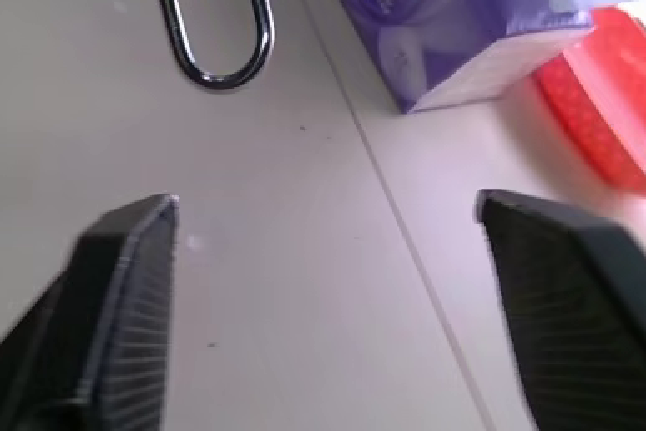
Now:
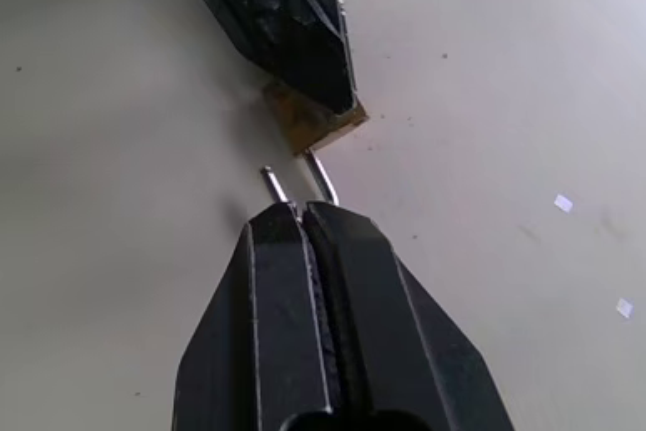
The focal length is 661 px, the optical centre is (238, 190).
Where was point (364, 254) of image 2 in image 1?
on the gripper
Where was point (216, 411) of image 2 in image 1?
on the gripper
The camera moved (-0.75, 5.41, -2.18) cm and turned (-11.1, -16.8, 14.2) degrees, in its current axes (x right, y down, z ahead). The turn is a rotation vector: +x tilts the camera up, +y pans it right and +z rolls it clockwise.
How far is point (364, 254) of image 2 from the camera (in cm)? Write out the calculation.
Match in image 1: it moves with the camera, so can't triangulate
Depth by eye ≈ 7.7 cm
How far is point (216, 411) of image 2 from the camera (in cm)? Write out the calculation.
Match in image 1: it moves with the camera, so can't triangulate
Depth by eye ≈ 6.2 cm
